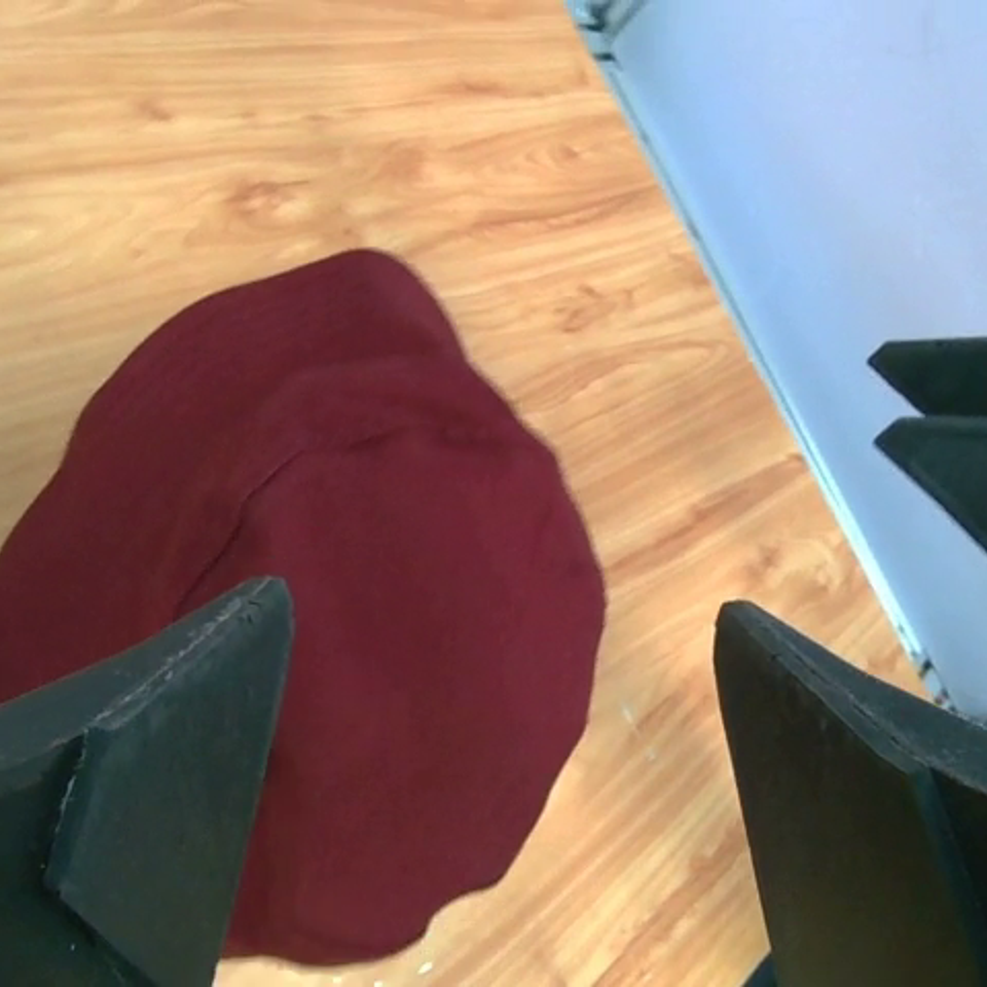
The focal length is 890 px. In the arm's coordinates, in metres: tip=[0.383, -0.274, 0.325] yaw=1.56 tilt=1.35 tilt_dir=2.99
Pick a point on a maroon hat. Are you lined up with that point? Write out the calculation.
Maroon hat: at (299, 451)
Going straight down, the gripper lands at: (317, 705)
Gap right in the picture: about -0.015 m
Gap up in the picture: about 0.063 m
Picture right, in the arm's axes = (cos(yaw), sin(yaw)) = (cos(1.56), sin(1.56)) = (0.011, 1.000)
Picture up, in the arm's axes = (-sin(yaw), cos(yaw)) = (-1.000, 0.011)
Move = gap right * picture right + gap up * picture up = -0.015 * (0.011, 1.000) + 0.063 * (-1.000, 0.011) = (-0.063, -0.014) m
New position = tip + move = (0.383, -0.274) + (-0.063, -0.014) = (0.320, -0.288) m
Length of the move = sqrt((-0.063)^2 + (-0.014)^2) = 0.065 m
Lined up (within 0.02 m)? 0.065 >= 0.02, so no
